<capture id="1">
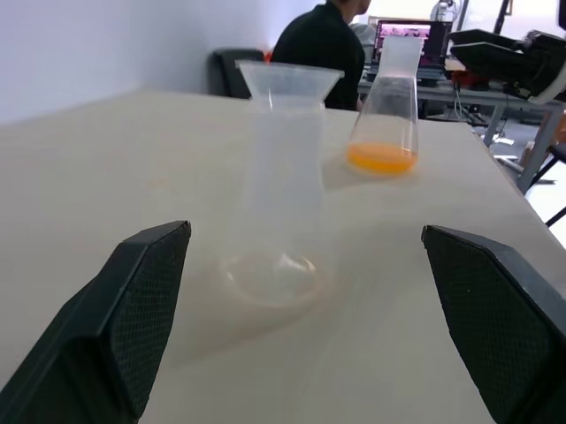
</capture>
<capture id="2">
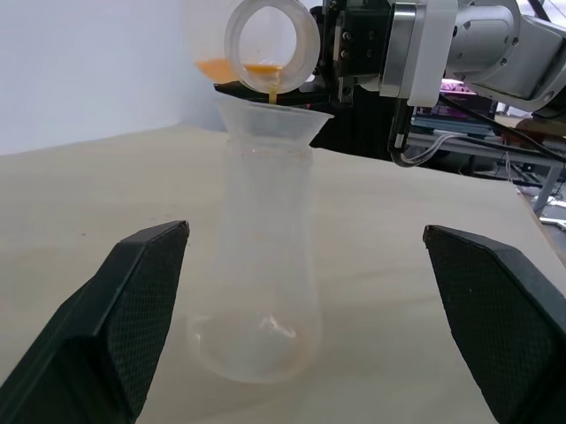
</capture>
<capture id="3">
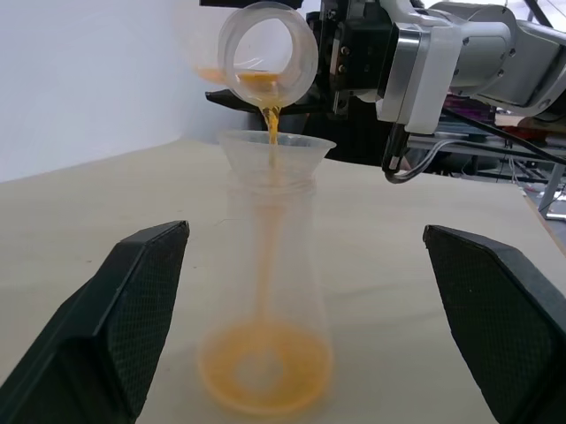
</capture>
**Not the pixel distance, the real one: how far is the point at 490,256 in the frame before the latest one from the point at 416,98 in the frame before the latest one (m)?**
Approximately 0.14 m.

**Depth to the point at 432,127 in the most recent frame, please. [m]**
It's roughly 0.18 m from the lens.

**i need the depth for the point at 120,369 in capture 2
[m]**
Around 0.06 m.

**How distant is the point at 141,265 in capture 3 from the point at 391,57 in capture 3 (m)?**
I'd say 0.17 m.

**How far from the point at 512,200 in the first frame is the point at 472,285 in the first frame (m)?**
approx 0.45 m

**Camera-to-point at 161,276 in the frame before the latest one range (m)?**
Estimated at 0.08 m.

